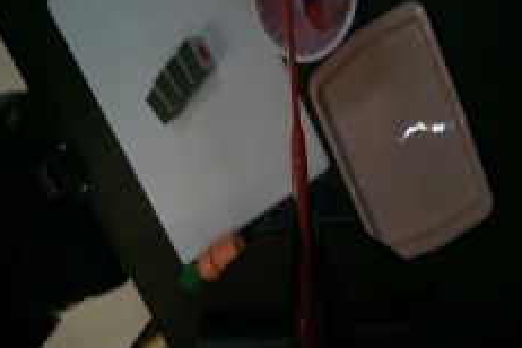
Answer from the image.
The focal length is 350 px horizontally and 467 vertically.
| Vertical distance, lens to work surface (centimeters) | 44 |
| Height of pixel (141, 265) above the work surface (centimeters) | 0 |
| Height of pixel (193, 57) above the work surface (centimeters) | 4 |
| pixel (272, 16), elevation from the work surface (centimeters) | 9 |
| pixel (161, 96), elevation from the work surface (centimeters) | 4 |
